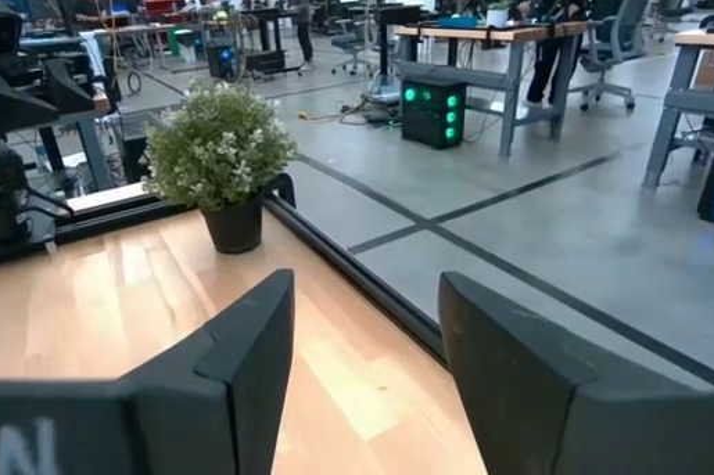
The off-center distance of the small green potted plant located at [219, 148] from the gripper centerline is 12 cm to the left.
The small green potted plant located at [219, 148] lies ahead of the gripper tips, along the gripper axis, by 41 cm.
